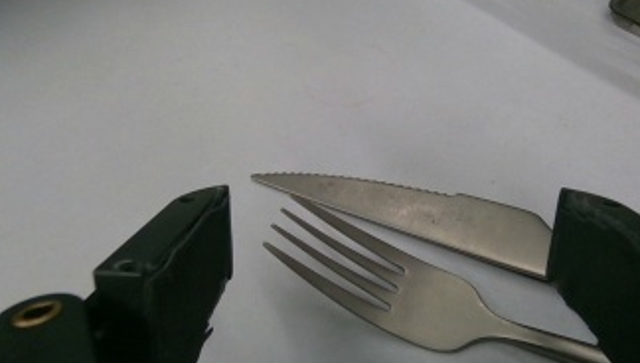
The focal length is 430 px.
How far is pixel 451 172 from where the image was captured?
14.4 centimetres

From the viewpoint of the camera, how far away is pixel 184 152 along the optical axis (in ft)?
0.560

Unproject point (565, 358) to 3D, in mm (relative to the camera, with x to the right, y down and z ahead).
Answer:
(63, 45, 105)

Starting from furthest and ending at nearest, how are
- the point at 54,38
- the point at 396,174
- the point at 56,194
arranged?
the point at 54,38 → the point at 56,194 → the point at 396,174

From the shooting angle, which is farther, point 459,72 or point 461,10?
point 461,10

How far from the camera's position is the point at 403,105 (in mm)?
164

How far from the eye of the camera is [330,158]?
15.6 centimetres

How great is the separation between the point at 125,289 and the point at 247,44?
0.528 feet

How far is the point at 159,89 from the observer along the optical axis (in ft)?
0.641

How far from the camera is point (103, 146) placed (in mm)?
180

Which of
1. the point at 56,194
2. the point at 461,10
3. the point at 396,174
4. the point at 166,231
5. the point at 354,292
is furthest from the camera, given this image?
the point at 461,10

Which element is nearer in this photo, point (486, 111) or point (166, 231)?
point (166, 231)

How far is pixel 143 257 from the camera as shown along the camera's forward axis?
68mm

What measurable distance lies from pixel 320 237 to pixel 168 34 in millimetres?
144

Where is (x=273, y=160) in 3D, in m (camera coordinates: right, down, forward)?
(-0.017, -0.008, 0.160)

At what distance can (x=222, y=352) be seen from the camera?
124 mm

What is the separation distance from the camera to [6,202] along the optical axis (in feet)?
0.565

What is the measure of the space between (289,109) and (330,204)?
5.0cm

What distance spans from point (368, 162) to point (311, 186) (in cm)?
2.2

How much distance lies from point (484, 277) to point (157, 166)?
124 millimetres

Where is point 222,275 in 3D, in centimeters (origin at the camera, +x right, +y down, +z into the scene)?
(-1.9, 1.9, 8.7)

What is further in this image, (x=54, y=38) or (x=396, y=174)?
(x=54, y=38)

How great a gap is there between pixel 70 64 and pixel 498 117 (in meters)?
0.203
